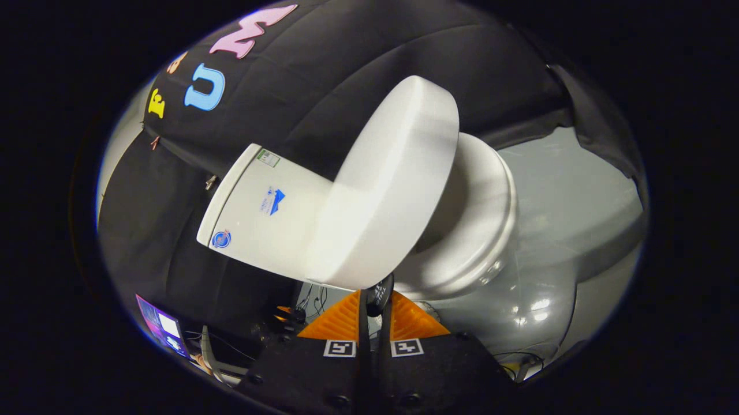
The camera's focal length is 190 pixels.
Tell me how much more distant pixel (286, 290) is than pixel (406, 346). Use centimeters. Return JSON.
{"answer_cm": 107.8}

Tell me how much more distant pixel (265, 314) is than the bowl located at (519, 300). Use centimeters. Return JSON.
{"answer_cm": 68.8}

Tell me how much more distant pixel (354, 87) is than pixel (527, 177). Use centimeters. Return JSON.
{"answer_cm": 6.5}

Tell me how much more distant pixel (330, 98) is than pixel (291, 260). Use centimeters. Return JSON.
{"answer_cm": 7.7}

How far does the bowl located at (519, 300) sit from pixel (527, 177) (centimeters)? Return JSON.
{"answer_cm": 37.4}

